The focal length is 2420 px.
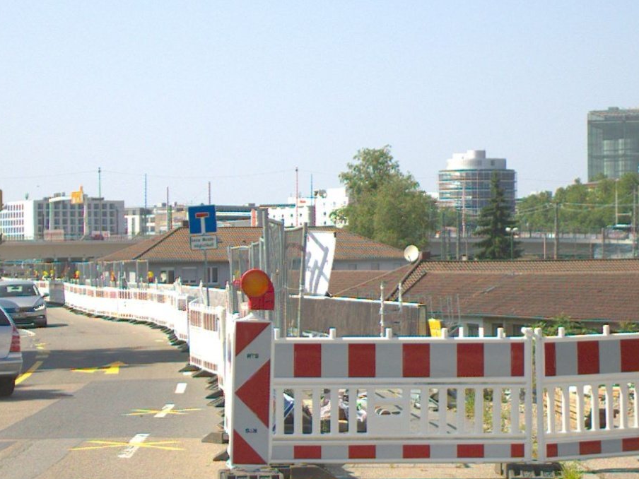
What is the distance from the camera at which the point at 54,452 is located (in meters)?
20.6

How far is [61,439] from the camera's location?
22333 millimetres

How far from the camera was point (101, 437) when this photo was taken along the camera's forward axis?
73.6 feet

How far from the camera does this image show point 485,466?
1875 cm

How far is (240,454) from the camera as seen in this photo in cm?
1966

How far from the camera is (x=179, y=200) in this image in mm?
51322

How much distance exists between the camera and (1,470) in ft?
62.5

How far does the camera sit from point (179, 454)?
2041 centimetres

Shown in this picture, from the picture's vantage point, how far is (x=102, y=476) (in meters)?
18.1
